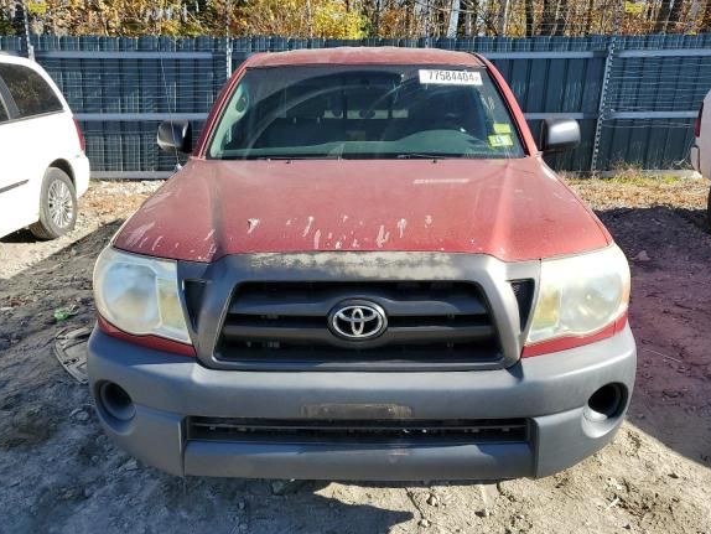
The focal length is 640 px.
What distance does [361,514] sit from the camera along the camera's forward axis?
2.61 m

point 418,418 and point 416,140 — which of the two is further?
point 416,140

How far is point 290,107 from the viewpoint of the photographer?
11.8 ft

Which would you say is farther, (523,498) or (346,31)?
(346,31)

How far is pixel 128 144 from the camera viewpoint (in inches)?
387

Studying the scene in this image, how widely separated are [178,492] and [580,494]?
5.59ft

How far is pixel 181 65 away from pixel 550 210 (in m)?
8.29

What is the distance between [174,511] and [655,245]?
5.45 m

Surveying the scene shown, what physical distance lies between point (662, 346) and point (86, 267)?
471 centimetres

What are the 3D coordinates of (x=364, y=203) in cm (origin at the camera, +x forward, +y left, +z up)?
(240, -3, 24)

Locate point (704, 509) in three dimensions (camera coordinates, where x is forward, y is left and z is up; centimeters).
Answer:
(265, -144, -100)

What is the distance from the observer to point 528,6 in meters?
16.4

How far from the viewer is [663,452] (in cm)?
303

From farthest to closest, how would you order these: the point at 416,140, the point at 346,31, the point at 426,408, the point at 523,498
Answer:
the point at 346,31 > the point at 416,140 > the point at 523,498 > the point at 426,408

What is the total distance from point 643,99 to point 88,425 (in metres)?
9.42

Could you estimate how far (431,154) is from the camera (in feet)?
10.6

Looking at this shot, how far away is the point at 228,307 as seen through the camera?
2035 millimetres

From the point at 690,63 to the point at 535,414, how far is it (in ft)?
31.4

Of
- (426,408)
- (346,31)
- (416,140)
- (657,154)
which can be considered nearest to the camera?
(426,408)

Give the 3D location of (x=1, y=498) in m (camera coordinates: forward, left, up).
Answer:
(2.68, 1.50, -0.98)

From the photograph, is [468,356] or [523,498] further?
[523,498]

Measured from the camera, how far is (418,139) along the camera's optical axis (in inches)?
132

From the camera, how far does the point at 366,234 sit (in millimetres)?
2138
